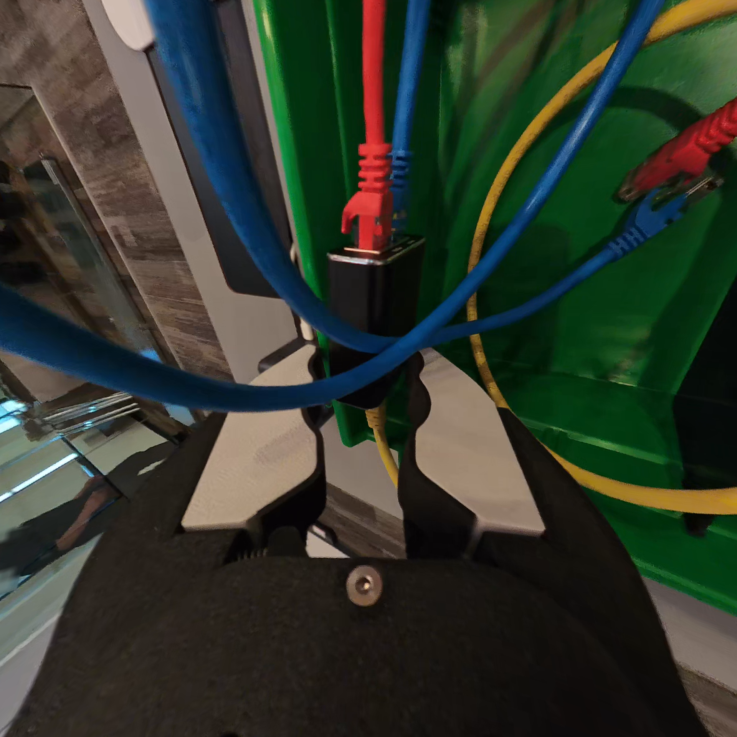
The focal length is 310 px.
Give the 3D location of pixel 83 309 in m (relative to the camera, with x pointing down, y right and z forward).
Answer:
(-0.622, -3.022, 3.283)

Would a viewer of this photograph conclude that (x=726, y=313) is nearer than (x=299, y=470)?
No

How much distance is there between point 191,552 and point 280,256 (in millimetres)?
57

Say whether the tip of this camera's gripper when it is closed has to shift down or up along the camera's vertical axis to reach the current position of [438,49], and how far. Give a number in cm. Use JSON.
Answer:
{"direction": "up", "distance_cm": 13.9}

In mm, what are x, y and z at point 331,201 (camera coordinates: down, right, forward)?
(-63, -14, 117)

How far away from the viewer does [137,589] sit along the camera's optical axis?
5.2cm

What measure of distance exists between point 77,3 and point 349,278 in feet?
6.837

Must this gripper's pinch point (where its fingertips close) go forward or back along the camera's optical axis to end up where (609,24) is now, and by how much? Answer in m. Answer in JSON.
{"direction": "back", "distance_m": 0.029}

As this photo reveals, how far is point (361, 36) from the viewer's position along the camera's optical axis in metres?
0.107

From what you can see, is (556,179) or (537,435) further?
(537,435)

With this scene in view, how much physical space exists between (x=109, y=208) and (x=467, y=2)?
2502 millimetres

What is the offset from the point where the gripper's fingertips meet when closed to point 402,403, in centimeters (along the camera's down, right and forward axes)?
(3.0, 2.1, 4.1)

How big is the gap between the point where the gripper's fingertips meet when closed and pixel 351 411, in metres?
0.040

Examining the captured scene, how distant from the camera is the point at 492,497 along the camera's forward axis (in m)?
0.068

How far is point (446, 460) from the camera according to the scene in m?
0.076

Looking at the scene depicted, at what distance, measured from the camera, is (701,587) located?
10.1 cm

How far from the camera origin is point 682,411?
15.0 centimetres

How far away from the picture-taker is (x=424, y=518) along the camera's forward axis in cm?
7.2

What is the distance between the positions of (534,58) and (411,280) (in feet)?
0.376

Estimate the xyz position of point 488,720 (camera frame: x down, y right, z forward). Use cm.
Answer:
(4.3, 1.5, 3.8)

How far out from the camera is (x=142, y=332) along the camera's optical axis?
8.683 feet

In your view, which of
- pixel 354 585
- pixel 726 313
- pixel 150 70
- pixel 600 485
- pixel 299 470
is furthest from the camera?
pixel 150 70

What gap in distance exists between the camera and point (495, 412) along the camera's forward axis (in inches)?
3.57

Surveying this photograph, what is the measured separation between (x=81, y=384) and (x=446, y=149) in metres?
4.765

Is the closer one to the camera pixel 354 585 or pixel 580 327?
pixel 354 585

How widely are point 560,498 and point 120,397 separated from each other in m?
5.212

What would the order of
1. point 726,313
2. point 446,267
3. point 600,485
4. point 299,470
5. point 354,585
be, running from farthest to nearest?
point 446,267
point 726,313
point 600,485
point 299,470
point 354,585
